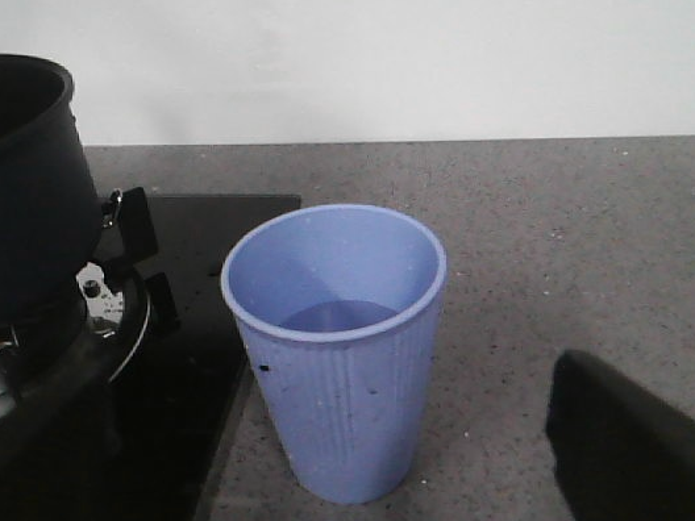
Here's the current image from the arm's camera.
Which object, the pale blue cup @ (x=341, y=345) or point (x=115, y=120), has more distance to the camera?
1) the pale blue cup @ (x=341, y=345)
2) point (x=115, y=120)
2

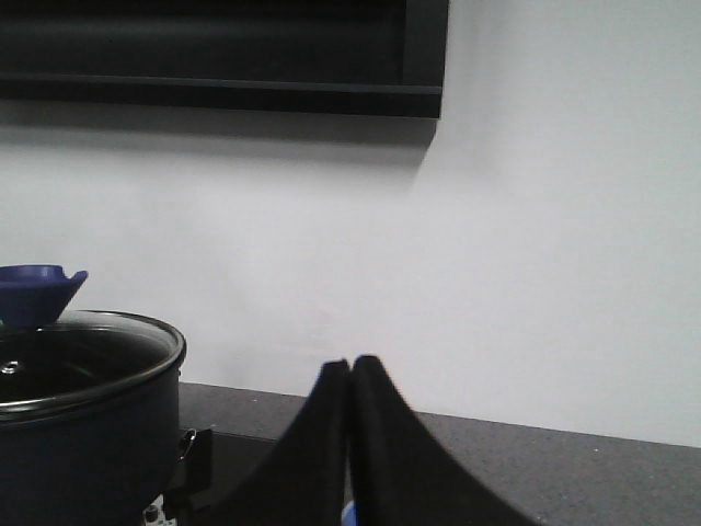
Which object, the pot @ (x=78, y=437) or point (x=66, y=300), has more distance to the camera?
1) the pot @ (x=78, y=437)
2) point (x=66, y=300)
2

